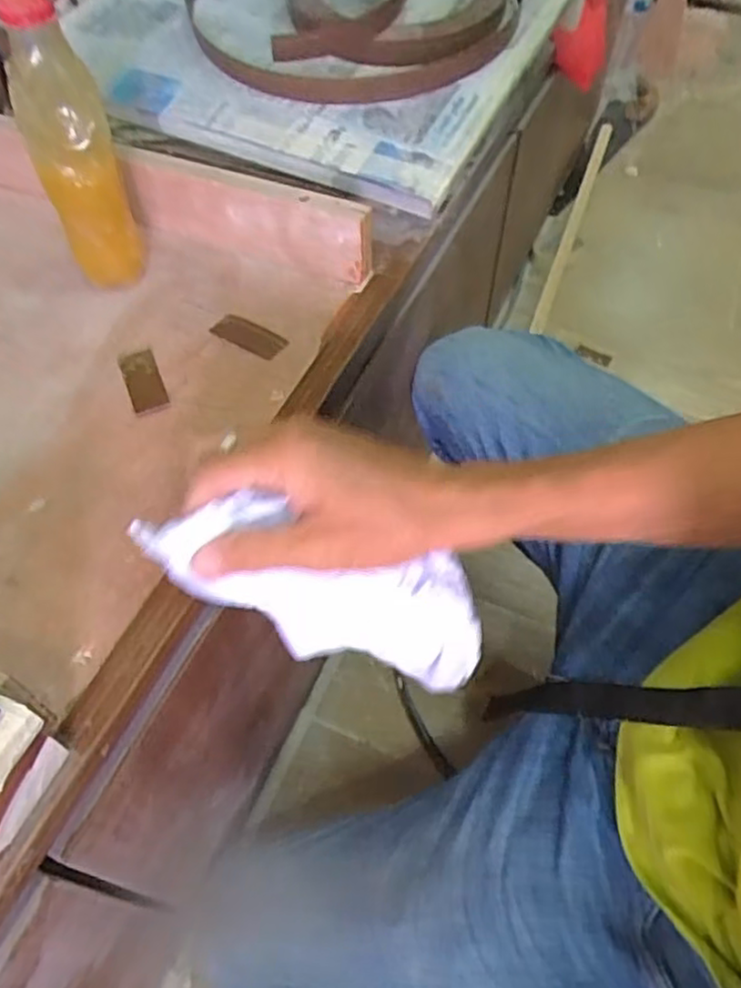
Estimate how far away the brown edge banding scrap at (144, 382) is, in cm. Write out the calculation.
Edge pixels: (133, 352), (154, 411)
Actual size: about 4.1 cm
Size in pixels = sqrt((154 - 133)^2 + (411 - 352)^2) = 63 px
Focal length: about 670 px
Depth = focal length * actual size / size in pixels = 670 * 4.1 / 63 = 43.6 cm
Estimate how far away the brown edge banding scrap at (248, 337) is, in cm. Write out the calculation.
Edge pixels: (217, 322), (281, 352)
Actual size: about 4.9 cm
Size in pixels = sqrt((281 - 217)^2 + (352 - 322)^2) = 71 px
Depth = focal length * actual size / size in pixels = 670 * 4.9 / 71 = 46.2 cm
